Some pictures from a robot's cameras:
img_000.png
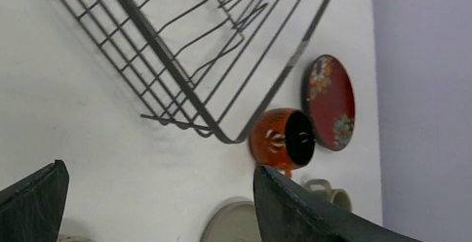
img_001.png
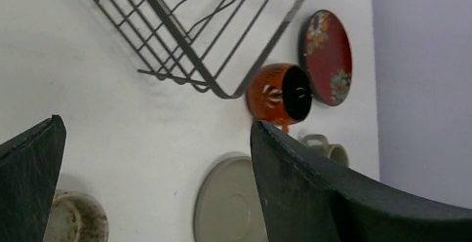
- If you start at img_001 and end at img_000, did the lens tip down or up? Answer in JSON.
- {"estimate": "up"}
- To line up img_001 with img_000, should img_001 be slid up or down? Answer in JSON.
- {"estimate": "down"}
